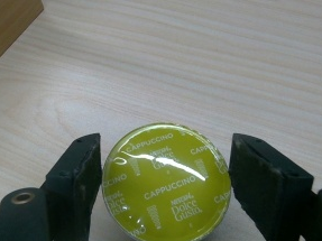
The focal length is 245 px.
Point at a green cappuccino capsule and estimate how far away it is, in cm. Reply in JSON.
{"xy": [166, 185], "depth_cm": 8.5}
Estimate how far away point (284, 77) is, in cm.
17.4
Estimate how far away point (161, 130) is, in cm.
9.3
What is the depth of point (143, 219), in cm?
8.1
